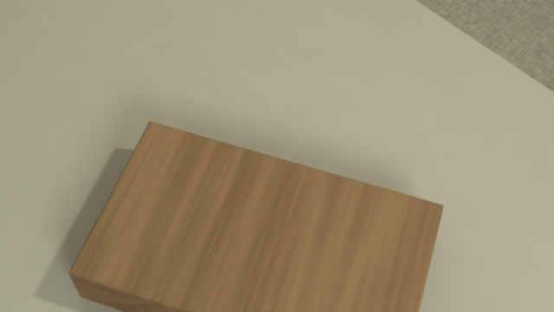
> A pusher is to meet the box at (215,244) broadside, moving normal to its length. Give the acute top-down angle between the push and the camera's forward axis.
Approximately 18 deg.
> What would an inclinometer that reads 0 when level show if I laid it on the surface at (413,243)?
Approximately 0 deg.
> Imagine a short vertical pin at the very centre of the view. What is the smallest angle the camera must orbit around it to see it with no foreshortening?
Approximately 56 deg.
